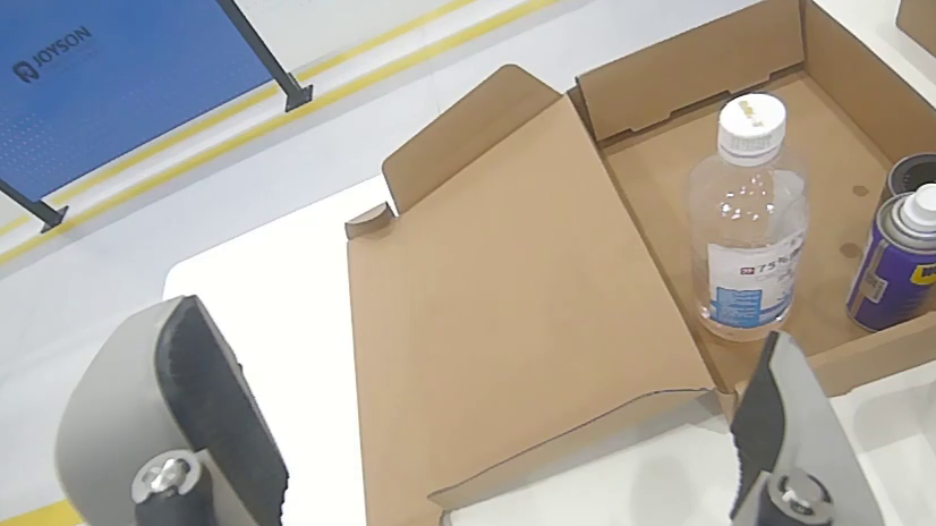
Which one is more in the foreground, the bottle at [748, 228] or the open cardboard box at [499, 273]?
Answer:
the bottle
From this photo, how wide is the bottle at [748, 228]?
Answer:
approximately 0.062 metres
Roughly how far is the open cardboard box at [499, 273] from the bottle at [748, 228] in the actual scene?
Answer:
approximately 0.203 metres
